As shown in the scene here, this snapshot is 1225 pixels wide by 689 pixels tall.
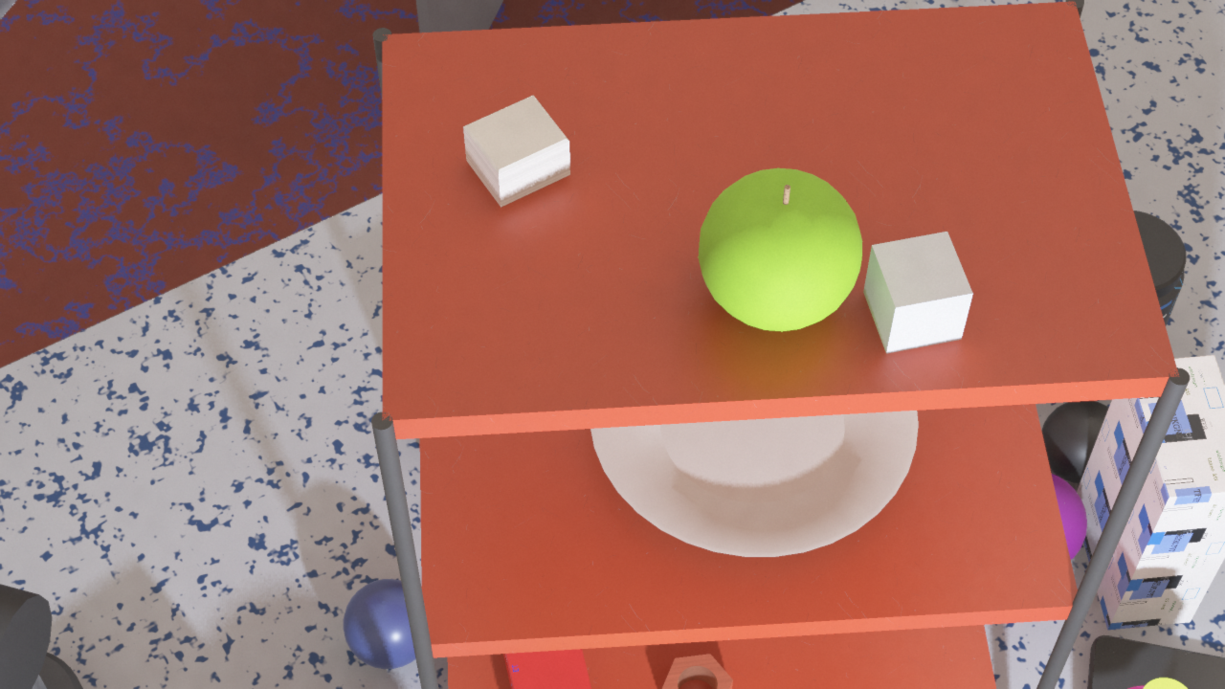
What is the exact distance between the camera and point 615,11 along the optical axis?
2.599m

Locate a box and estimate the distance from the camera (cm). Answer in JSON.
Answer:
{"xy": [1168, 506], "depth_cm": 113.7}

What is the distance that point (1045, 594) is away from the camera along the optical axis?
1.026m

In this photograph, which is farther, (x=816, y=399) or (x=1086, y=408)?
(x=1086, y=408)

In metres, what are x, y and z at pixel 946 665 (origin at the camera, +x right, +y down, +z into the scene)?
(0.211, 0.203, 1.238)

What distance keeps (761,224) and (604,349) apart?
93 millimetres

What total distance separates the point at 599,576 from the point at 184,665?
358mm

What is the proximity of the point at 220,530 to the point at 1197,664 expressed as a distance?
642 millimetres

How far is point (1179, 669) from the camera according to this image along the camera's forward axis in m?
1.245

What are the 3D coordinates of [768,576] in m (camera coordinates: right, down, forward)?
(0.082, 0.122, 1.032)

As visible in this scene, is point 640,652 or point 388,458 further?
point 640,652

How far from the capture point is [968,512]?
41.50 inches

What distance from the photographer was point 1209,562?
1203 mm

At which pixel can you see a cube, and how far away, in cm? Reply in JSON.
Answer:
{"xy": [917, 292], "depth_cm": 82.8}

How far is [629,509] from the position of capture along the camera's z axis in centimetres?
105.5

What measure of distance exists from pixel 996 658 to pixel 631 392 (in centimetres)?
51.4

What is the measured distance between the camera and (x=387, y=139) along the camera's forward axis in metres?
0.921

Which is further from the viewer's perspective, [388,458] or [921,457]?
[921,457]

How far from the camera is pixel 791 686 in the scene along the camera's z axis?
1230 millimetres
